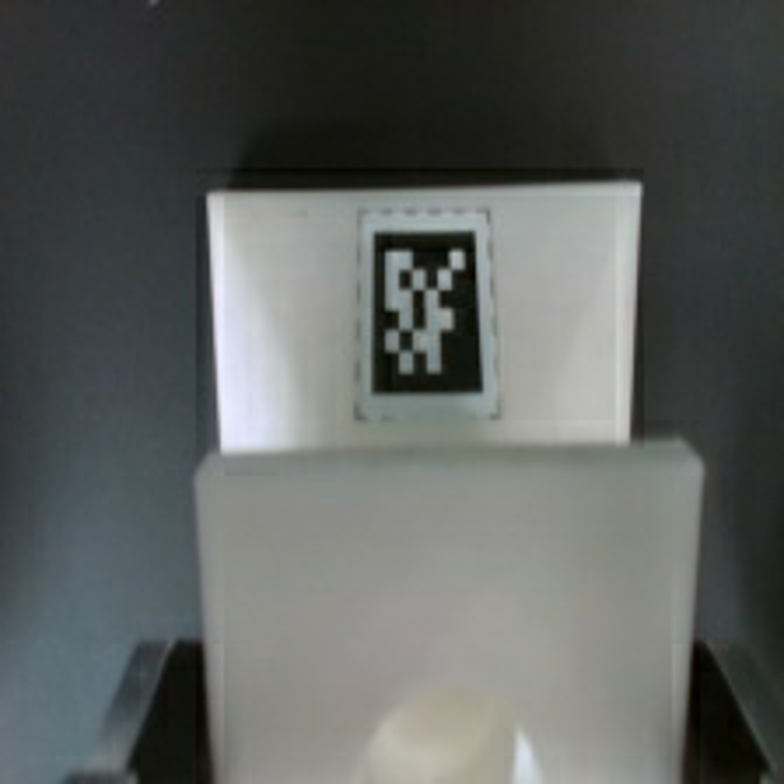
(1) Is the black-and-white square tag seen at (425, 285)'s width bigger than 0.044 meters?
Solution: no
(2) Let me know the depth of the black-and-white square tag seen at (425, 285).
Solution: around 4.2 inches
